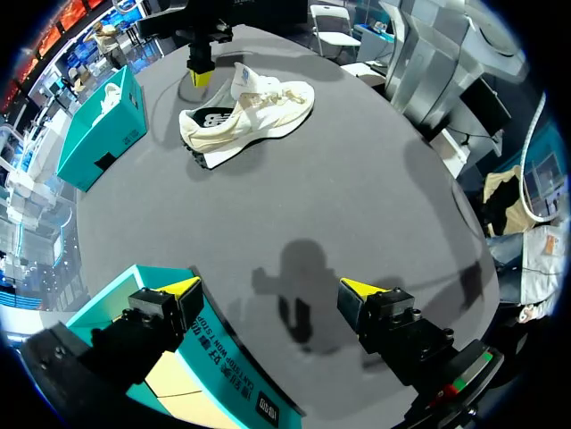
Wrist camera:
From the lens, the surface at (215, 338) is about 21.5 centimetres away.
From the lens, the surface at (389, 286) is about 27.2 centimetres away.
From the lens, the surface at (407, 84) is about 47.5 centimetres away.
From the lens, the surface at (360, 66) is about 76.8 centimetres away.
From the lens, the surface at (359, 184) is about 32.8 centimetres away.
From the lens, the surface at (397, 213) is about 30.9 centimetres away.
